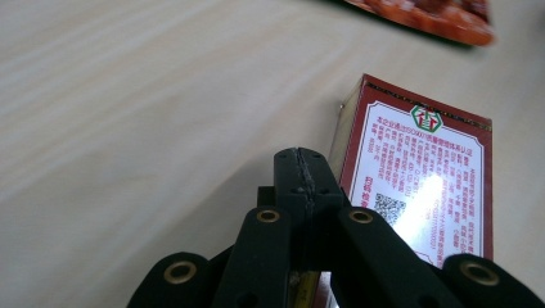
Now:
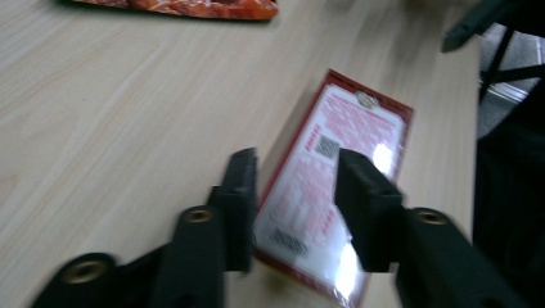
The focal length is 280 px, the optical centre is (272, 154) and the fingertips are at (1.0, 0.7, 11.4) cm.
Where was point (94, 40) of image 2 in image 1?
[266, 19]
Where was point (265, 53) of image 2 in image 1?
[463, 92]
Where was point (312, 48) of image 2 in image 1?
[523, 101]
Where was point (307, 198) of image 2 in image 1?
out of view
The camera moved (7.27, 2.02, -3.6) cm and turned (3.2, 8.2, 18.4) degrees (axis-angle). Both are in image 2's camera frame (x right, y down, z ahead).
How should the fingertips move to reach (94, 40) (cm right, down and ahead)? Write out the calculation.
In image 1: (266, 19)
Lens distortion: small
Without the rotation = (266, 19) rotated by (-3.2, -8.2, -18.4) degrees = (187, 50)
Disparity in x = 187 − 94 = 93 px
Pixels from centre = 187 − 272 = -85 px
Depth = (focal length × move right − pixels from centre × move ahead) / disparity = (280 × 7.27 − (-85) × (-3.6)) / 93 = (2035.6 − 306) / 93 = 1729.6 / 93 = 18.6 cm
Right of the camera ≈ -12.0 cm
Down from the camera ≈ -7.7 cm
Offset = (right, down, depth) − fingertips = (-12.0, -7.7, 18.6) − (1.0, 0.7, 11.4) = (-13.0, -8.4, 7.2) cm
Between the fingers? no
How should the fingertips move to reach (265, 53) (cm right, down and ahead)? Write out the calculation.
In image 1: (463, 92)
Lens distortion: small
Without the rotation = (463, 92) rotated by (-3.2, -8.2, -18.4) degrees = (384, 66)
Disparity in x = 384 − 265 = 119 px
Pixels from centre = 384 − 272 = 112 px
Depth = (focal length × move right − pixels from centre × move ahead) / disparity = (280 × 7.27 − 112 × (-3.6)) / 119 = (2035.6 − (-403.2)) / 119 = 2438.8 / 119 = 20.5 cm
Right of the camera = (x − centre x) × depth / focal length = (265 − 272) × 20.5 / 280 = -0.5 cm
Down from the camera = (y − centre y) × depth / focal length = (53 − 154) × 20.5 / 280 = -7.4 cm
Offset = (right, down, depth) − fingertips = (-0.5, -7.4, 20.5) − (1.0, 0.7, 11.4) = (-1.5, -8.1, 9.1) cm
Between the fingers? no
